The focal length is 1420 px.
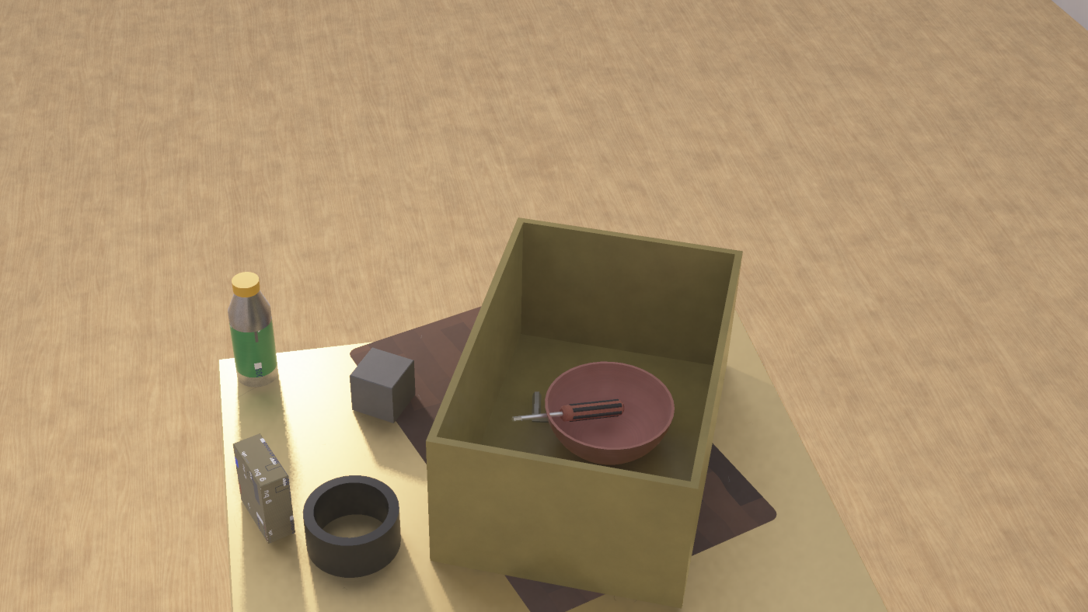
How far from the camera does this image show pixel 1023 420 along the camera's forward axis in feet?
9.41

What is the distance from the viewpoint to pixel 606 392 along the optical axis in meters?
1.62

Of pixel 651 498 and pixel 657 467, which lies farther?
pixel 657 467

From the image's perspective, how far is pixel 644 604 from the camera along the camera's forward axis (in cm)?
141.7

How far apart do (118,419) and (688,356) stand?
150.6cm

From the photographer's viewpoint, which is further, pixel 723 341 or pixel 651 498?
pixel 723 341

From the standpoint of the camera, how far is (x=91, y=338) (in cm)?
299.1

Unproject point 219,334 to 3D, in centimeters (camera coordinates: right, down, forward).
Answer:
(-68.8, 6.0, 301.2)

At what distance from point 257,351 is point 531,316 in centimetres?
32.8

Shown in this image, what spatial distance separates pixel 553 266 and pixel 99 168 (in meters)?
2.16

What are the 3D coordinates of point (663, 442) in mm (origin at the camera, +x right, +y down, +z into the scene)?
(134, 153, 1594)

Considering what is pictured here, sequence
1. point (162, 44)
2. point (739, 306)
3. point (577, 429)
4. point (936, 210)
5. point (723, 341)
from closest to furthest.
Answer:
point (723, 341) < point (577, 429) < point (739, 306) < point (936, 210) < point (162, 44)

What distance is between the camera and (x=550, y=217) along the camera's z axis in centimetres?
338.2

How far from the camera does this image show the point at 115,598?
2.45 metres

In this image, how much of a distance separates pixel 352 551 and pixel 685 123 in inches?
98.34

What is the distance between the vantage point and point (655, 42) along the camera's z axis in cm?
407.4

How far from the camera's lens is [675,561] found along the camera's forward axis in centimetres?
137.4
